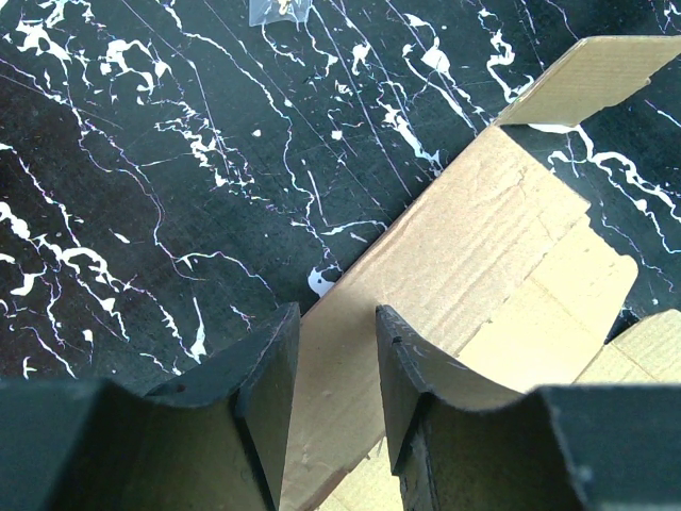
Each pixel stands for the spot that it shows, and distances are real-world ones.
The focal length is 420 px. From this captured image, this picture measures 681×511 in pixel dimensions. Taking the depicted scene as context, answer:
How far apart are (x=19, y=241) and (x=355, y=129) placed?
21.2cm

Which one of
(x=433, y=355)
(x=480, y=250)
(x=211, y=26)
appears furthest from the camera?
(x=211, y=26)

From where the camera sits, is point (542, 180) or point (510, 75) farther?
point (510, 75)

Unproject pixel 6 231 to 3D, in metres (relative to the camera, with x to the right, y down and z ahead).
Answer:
(-0.199, -0.017, 0.244)

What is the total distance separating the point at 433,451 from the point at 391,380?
0.049 meters

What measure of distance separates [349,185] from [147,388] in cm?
16.7

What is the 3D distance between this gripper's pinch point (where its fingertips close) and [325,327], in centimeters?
1.6

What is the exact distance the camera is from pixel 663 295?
24.9 centimetres

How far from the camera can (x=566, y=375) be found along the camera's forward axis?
23.8 centimetres

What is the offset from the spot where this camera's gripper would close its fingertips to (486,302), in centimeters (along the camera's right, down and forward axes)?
(5.6, -0.3, 0.6)

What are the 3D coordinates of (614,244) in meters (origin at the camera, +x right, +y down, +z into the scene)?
(0.167, -0.009, 0.252)

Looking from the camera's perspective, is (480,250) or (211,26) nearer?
(480,250)

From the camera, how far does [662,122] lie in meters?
0.260

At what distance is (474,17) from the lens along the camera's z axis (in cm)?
26.4

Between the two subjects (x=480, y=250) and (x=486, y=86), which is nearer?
(x=480, y=250)

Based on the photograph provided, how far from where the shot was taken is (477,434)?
0.048 meters

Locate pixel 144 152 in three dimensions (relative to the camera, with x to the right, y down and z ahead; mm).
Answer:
(-120, -65, 250)

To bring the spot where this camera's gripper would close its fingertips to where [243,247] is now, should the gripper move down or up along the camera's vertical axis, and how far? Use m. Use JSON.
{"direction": "up", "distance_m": 0.026}

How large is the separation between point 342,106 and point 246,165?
0.069 meters

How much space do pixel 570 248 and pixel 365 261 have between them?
0.496 feet

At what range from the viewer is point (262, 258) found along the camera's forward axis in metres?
0.246

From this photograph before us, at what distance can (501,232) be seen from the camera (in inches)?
6.17

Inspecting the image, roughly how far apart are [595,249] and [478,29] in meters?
0.156

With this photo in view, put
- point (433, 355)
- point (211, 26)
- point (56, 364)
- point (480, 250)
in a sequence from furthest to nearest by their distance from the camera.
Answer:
1. point (211, 26)
2. point (56, 364)
3. point (480, 250)
4. point (433, 355)

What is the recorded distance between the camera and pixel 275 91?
0.256 metres

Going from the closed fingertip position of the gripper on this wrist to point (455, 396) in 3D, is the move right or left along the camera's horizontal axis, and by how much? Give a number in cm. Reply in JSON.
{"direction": "right", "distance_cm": 2.1}

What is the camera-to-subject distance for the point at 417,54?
0.260 meters
